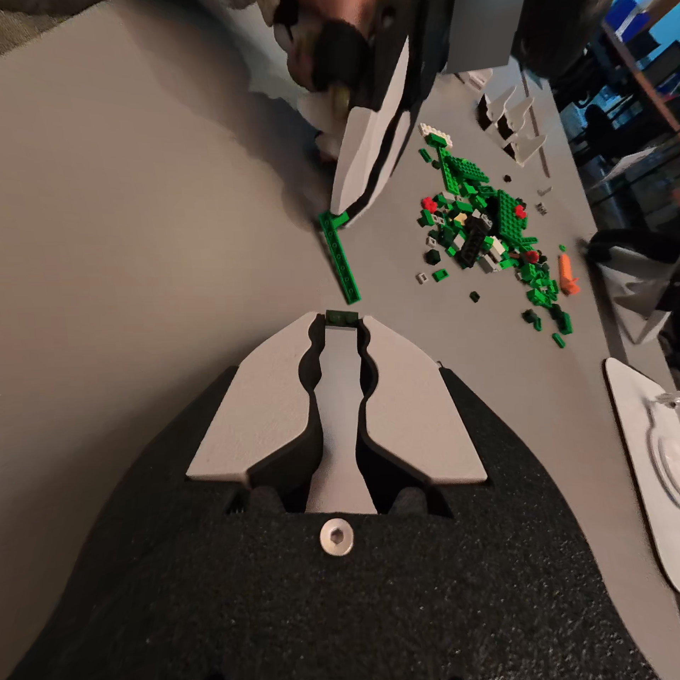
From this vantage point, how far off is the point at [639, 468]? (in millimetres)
285 millimetres
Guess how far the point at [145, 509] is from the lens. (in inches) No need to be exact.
2 inches
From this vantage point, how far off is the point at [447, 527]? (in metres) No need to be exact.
0.05 metres
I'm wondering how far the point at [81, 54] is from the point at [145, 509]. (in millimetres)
240 millimetres
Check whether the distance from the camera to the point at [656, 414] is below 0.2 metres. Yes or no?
No
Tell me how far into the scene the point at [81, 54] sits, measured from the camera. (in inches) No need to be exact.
6 inches
